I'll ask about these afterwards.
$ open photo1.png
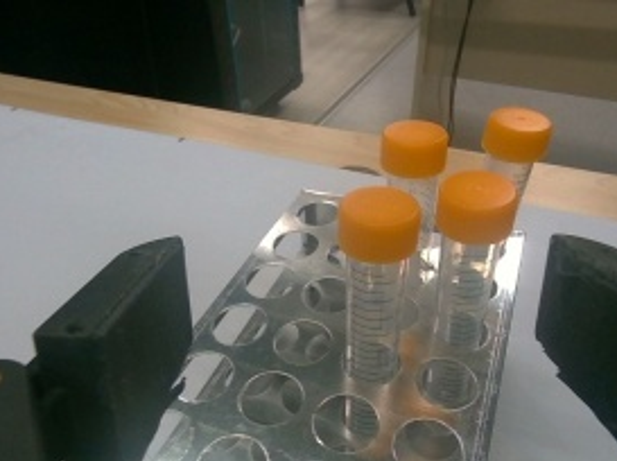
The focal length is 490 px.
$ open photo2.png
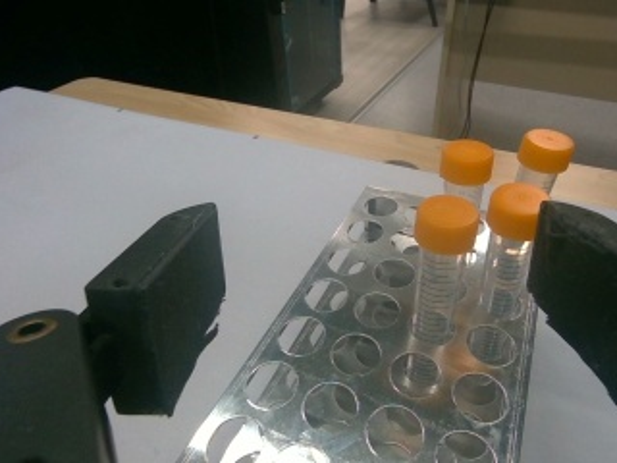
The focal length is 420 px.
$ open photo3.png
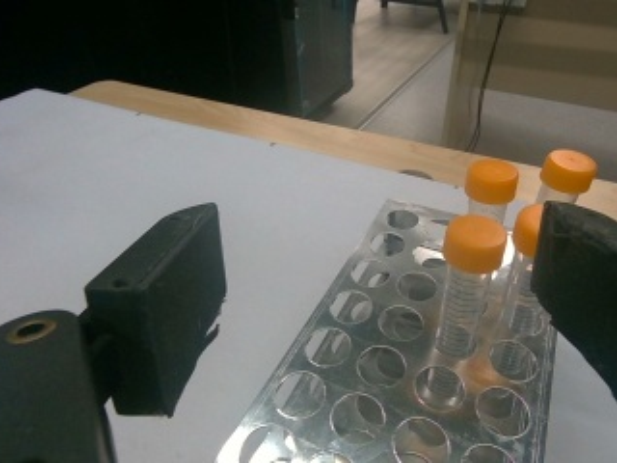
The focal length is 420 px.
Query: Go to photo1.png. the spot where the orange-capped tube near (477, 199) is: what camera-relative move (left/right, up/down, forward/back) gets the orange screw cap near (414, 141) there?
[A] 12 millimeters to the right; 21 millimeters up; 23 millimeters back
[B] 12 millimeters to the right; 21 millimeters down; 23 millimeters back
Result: B
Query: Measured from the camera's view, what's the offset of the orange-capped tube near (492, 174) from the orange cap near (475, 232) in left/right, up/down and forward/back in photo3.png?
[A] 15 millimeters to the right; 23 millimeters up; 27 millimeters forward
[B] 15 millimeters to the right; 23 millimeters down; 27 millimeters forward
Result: A
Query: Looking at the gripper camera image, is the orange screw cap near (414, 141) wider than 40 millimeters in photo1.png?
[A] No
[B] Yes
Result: A
